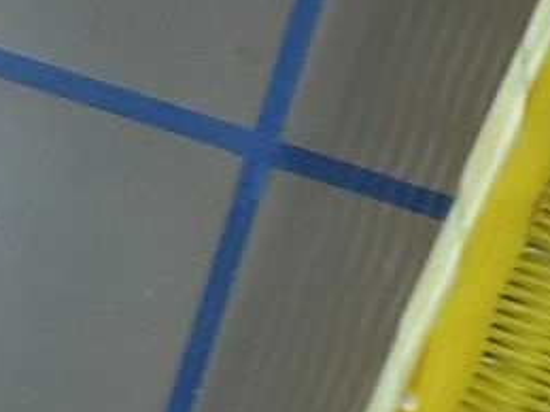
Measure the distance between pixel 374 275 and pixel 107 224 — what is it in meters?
0.101

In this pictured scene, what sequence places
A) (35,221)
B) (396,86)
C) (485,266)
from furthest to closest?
(35,221), (396,86), (485,266)

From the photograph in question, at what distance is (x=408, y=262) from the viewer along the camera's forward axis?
363mm

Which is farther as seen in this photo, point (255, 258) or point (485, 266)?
point (255, 258)

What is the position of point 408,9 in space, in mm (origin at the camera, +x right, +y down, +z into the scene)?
(47, -69, 344)

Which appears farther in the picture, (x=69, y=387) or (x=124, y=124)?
(x=69, y=387)

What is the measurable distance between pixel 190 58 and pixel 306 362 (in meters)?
0.121

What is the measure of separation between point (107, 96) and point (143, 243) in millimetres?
55

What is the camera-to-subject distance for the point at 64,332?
0.383 metres

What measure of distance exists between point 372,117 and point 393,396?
10.6 cm

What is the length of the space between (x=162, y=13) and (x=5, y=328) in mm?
134

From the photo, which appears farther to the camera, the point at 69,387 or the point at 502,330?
the point at 69,387

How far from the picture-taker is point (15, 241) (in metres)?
0.377

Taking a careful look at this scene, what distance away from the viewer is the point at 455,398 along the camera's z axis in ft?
1.158

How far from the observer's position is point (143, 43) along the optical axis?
0.357 meters

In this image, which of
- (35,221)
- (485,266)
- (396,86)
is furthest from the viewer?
(35,221)

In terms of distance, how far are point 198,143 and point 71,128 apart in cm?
4.6

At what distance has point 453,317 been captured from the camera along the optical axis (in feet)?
1.003

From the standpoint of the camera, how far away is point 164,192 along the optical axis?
367mm

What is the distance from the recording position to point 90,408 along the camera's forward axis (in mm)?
389

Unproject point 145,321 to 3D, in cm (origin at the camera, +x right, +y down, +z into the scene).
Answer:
(-4.9, 4.4, 37.9)

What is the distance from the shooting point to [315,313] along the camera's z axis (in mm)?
371

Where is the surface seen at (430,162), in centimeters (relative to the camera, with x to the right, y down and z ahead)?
(5.6, -1.6, 35.5)
